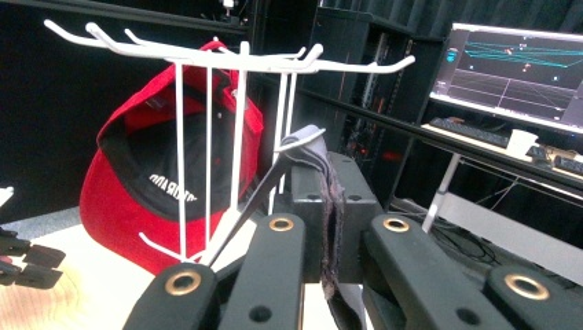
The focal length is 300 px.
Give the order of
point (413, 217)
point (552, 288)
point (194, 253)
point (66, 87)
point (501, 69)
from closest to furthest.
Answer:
point (552, 288)
point (194, 253)
point (66, 87)
point (501, 69)
point (413, 217)

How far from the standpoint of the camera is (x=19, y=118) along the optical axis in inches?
43.27

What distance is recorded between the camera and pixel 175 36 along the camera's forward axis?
4.299 ft

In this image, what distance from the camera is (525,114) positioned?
1248 millimetres

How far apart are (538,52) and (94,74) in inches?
70.79

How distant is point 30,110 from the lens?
1.112 metres

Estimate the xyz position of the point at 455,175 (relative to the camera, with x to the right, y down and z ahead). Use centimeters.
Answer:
(95.4, 6.1, 172.4)

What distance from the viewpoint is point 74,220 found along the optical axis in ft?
4.341

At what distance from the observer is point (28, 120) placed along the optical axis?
111.9 centimetres

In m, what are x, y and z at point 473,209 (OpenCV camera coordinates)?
(0.895, 0.220, 1.457)

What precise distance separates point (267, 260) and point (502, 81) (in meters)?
1.577

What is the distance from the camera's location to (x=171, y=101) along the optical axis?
36.0 cm

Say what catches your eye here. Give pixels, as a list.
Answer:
- white rack (234, 103)

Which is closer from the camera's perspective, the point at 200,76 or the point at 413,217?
the point at 200,76

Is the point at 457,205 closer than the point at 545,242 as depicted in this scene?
No

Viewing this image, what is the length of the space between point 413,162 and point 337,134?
0.753 metres

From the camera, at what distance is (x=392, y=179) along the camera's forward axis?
162.8 cm

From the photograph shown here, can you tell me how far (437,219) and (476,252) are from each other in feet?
0.937
